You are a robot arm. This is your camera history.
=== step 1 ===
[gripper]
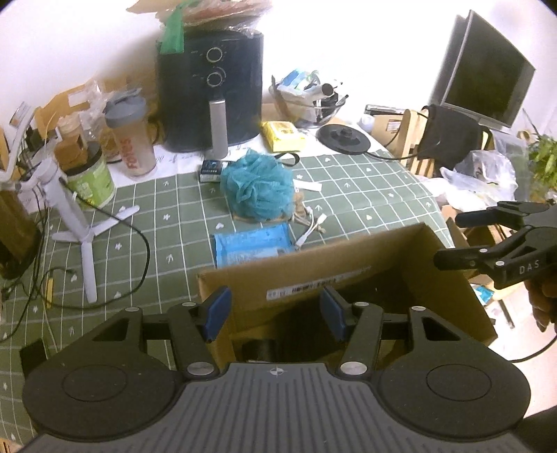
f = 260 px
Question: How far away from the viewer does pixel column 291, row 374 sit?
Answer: 58mm

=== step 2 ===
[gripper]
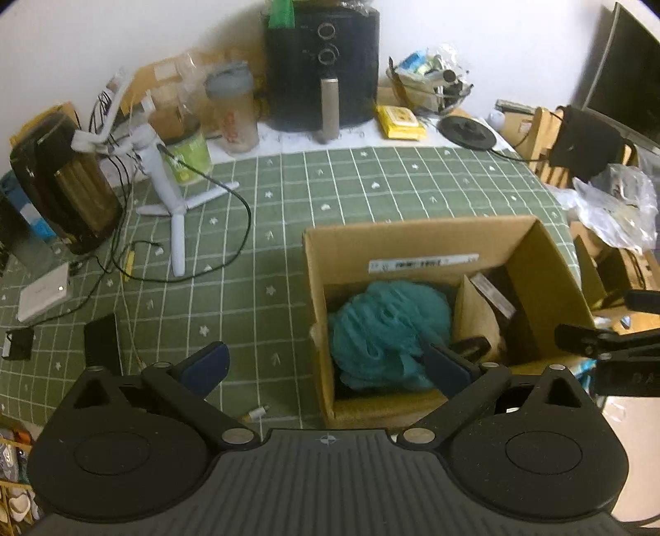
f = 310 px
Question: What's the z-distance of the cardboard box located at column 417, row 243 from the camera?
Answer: 292mm

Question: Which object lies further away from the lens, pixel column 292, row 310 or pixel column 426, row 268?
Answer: pixel column 292, row 310

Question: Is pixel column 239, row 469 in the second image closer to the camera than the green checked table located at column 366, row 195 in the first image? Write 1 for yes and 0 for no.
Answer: 1

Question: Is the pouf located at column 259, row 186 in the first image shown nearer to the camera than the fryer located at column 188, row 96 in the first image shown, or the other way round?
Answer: the pouf

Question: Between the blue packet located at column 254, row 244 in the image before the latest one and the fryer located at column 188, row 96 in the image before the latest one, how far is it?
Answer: 340mm

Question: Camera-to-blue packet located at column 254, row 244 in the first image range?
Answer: 418mm

